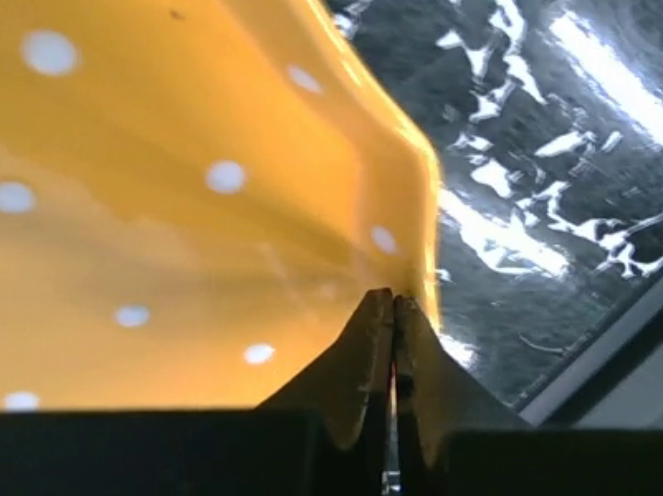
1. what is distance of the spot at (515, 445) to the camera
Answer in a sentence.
Looking through the camera, the spot at (515, 445) is about 1.3 in away.
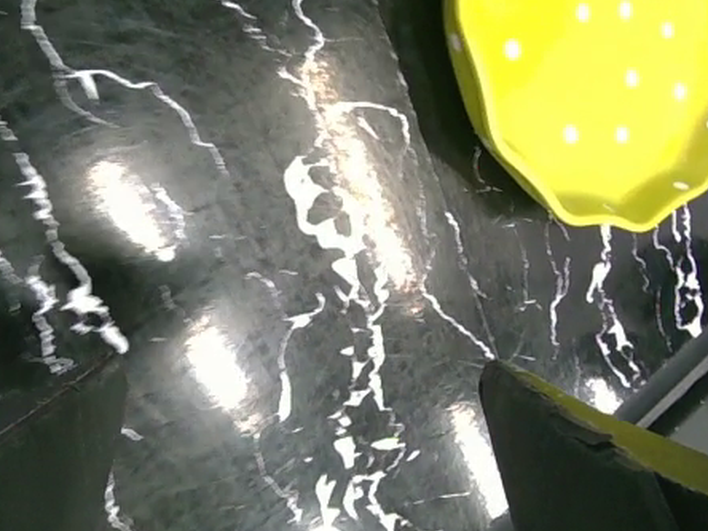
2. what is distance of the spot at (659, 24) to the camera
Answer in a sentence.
Looking through the camera, the spot at (659, 24) is about 12.1 in away.
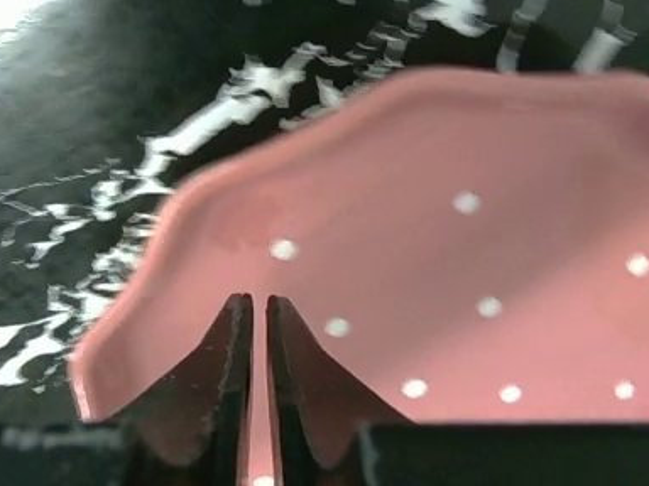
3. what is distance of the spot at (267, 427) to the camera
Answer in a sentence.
Looking through the camera, the spot at (267, 427) is about 3.0 in away.
